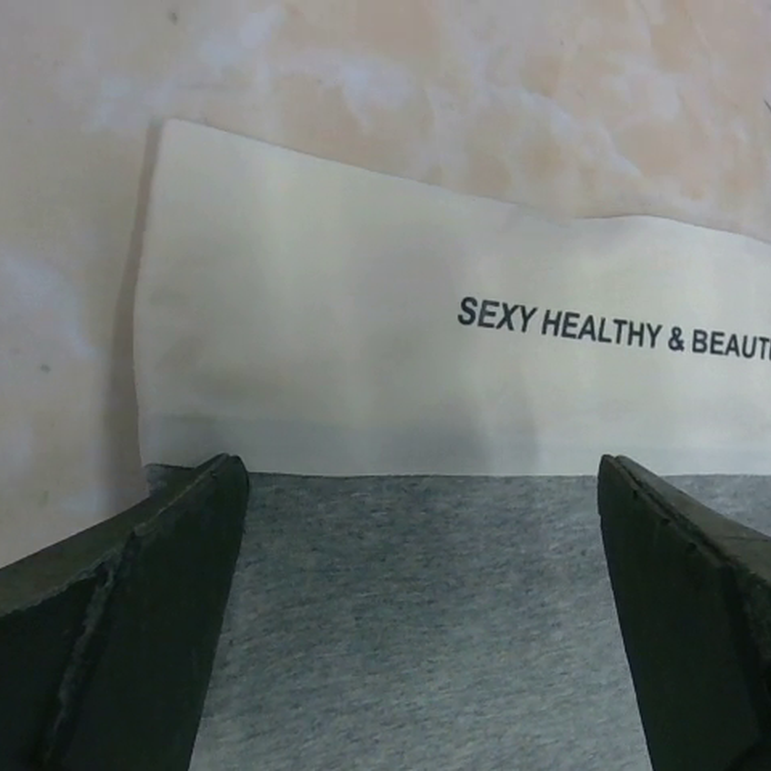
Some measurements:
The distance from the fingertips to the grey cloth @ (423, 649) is 50 mm.
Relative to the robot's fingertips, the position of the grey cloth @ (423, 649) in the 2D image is lower.
